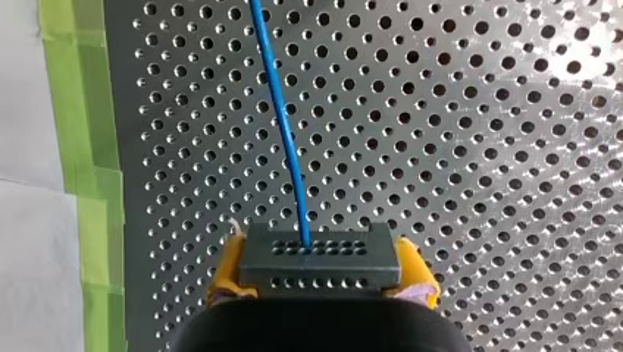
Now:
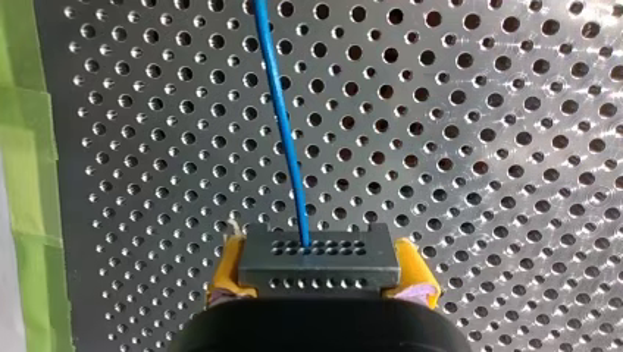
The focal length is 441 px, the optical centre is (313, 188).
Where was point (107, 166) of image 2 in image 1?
[167, 229]
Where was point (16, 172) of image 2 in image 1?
[89, 233]
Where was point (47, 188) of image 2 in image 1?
[115, 246]
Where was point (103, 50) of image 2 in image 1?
[169, 139]
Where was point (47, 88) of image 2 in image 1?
[121, 167]
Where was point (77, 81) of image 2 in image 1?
[145, 162]
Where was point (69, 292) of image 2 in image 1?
[127, 332]
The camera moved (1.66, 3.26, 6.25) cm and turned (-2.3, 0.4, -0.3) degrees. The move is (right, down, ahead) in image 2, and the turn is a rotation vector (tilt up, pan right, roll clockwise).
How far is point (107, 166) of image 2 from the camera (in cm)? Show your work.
Match in image 1: (167, 229)
Lens distortion: small
Without the rotation = (167, 229) rotated by (2.3, -0.4, 0.3) degrees = (164, 211)
Parallax in x = 164 - 107 = 57 px
Pixels from centre = 164 - 313 = -149 px
Depth = (focal length × move right - pixels from centre × move ahead) / parallax = (441 × 1.66 - (-149) × 6.25) / 57 = (732.06 - (-931.25)) / 57 = 1663.31 / 57 = 29.2 cm
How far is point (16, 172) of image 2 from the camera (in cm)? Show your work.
Match in image 1: (89, 233)
Lens distortion: small
Without the rotation = (89, 233) rotated by (2.3, -0.4, 0.3) degrees = (86, 214)
Parallax in x = 86 - 16 = 70 px
Pixels from centre = 86 - 313 = -227 px
Depth = (focal length × move right - pixels from centre × move ahead) / parallax = (441 × 1.66 - (-227) × 6.25) / 70 = (732.06 - (-1418.75)) / 70 = 2150.81 / 70 = 30.7 cm
